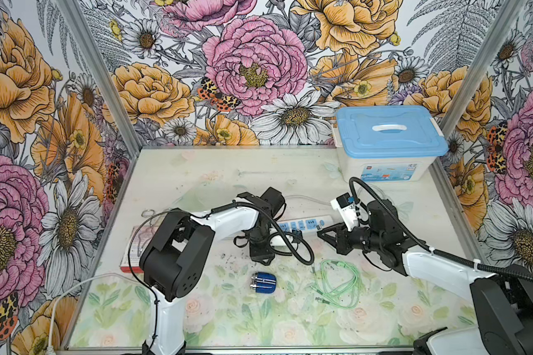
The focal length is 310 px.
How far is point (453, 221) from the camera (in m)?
1.045
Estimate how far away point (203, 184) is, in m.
1.125
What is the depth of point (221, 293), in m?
0.875
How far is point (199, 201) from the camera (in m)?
1.079
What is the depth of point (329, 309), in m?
0.851
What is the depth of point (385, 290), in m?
0.884
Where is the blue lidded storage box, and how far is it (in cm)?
(373, 143), 101.6 cm
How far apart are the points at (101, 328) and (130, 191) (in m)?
0.452
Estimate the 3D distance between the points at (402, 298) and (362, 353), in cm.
19.0
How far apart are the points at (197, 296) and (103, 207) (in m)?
0.456
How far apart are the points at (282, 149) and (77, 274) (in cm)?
81.2
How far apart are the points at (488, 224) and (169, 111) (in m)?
1.140
